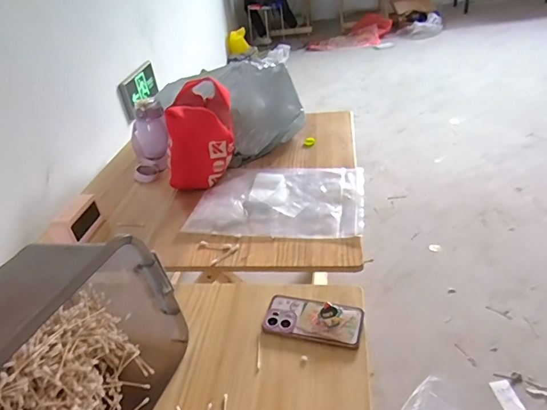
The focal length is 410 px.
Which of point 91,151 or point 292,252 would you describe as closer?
point 292,252

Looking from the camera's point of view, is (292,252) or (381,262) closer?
(292,252)

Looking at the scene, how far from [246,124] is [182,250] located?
0.535 meters

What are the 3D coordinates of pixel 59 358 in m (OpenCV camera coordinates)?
(-0.287, 0.207, 0.557)

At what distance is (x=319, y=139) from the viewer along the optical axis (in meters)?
1.301

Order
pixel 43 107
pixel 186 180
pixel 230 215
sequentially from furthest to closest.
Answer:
pixel 43 107 > pixel 186 180 > pixel 230 215

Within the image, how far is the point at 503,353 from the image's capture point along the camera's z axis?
1.227m

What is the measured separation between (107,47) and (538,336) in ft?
5.981

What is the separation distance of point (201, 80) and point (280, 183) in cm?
37.2

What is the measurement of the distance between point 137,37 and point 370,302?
1.493 meters

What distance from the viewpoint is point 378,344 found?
1.281 m

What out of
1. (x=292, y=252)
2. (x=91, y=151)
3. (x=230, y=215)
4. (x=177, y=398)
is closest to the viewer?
(x=177, y=398)

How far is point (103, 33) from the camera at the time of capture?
1.617 metres

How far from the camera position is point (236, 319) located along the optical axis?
735 millimetres

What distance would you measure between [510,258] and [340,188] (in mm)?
906

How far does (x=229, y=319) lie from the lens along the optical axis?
2.416ft

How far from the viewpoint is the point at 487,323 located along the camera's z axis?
1321 millimetres

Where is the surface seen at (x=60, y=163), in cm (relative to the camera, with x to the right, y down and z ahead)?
(-64.9, -12.6, 126.5)

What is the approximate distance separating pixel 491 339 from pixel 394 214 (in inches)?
28.93

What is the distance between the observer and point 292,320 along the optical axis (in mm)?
704

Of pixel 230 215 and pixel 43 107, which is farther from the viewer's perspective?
pixel 43 107

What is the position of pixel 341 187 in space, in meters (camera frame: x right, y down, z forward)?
(0.172, -0.044, 1.055)

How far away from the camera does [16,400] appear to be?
50.4 cm
